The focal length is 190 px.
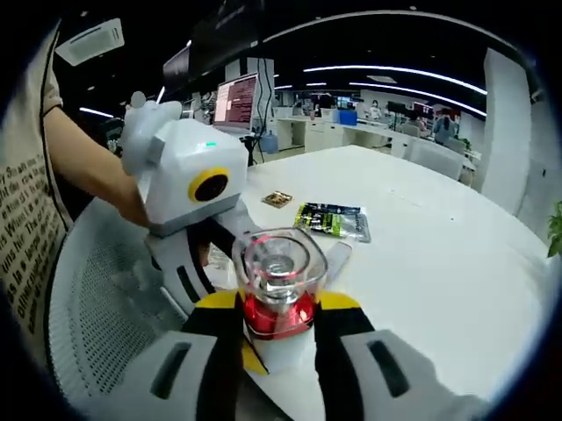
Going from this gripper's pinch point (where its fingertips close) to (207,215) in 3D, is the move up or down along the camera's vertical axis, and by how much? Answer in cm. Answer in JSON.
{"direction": "up", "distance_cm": 5.1}

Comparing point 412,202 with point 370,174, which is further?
point 370,174

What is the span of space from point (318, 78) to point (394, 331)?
6285 mm

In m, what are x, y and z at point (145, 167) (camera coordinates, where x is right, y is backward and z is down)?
(-0.077, -0.083, -0.024)

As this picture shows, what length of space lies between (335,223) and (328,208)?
0.200ft

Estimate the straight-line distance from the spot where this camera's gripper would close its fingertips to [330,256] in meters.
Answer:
0.149

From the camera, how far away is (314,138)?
287.9 centimetres

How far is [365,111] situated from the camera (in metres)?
4.274

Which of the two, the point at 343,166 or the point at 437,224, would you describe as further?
the point at 343,166

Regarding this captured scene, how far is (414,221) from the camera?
0.370 metres

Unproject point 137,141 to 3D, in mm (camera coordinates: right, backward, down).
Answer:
(-77, -73, -37)

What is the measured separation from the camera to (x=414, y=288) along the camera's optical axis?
216 millimetres

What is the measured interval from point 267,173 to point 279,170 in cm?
4.9

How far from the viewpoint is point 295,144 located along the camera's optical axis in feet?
13.076

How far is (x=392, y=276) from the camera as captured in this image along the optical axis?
244mm

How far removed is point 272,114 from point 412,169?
3.468m

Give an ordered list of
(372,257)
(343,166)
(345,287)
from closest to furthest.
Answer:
(345,287), (372,257), (343,166)

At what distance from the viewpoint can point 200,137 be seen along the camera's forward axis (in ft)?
0.293

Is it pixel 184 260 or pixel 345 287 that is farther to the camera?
pixel 345 287

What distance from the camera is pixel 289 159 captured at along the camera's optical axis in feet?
2.609

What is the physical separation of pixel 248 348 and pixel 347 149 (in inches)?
43.64

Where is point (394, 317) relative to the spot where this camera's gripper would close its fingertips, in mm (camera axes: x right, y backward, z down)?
(145, -54, 92)

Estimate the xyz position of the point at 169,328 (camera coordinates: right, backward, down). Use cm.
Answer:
(-14.7, -17.5, 15.8)

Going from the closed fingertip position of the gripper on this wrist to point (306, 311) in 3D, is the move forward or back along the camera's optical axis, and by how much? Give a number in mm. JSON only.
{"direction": "back", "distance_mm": 44}

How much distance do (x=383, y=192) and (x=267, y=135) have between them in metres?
3.414

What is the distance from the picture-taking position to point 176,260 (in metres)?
0.109

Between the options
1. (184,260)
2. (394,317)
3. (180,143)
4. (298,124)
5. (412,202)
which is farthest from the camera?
(298,124)
